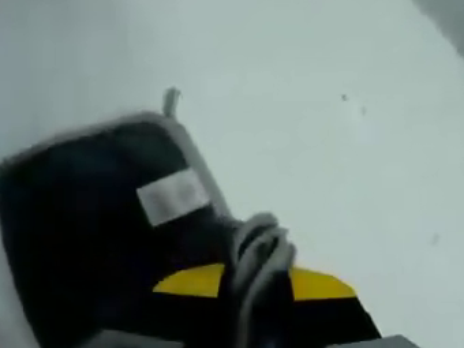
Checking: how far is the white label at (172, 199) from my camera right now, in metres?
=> The camera is 0.202 m from the white label at (172, 199).
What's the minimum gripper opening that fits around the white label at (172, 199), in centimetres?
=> My estimate is 3.3 cm.
